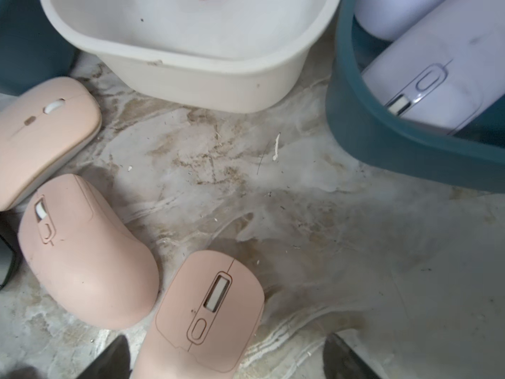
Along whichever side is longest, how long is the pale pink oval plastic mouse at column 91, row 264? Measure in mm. 110 millimetres.
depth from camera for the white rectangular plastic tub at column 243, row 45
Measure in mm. About 179 millimetres.
